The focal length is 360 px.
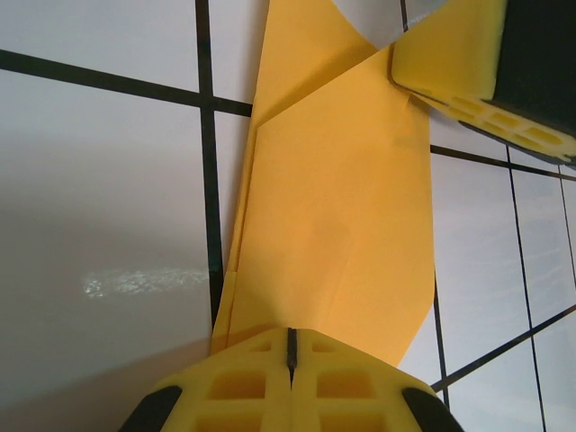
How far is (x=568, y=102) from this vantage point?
0.288 ft

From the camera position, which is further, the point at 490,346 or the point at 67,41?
the point at 490,346

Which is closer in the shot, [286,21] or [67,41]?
[67,41]

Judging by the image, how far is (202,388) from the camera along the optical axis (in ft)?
0.211

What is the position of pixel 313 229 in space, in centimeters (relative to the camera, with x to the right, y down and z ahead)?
(0.8, 0.3, 10.7)

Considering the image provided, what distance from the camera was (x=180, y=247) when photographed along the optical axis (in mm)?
85

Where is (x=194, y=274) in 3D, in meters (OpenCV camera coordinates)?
(-0.022, 0.014, 0.086)

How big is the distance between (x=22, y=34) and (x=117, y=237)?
44mm

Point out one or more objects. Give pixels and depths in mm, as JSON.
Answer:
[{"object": "paper", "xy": [333, 207], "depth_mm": 113}]

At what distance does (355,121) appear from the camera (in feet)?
0.397

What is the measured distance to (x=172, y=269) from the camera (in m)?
0.083

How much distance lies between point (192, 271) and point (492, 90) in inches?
3.60

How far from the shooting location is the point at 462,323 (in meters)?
0.160

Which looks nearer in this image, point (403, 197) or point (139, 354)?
point (139, 354)

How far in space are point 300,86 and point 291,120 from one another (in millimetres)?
14

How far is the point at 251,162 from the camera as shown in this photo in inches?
3.89

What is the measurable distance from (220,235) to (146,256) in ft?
0.063

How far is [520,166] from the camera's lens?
0.743ft
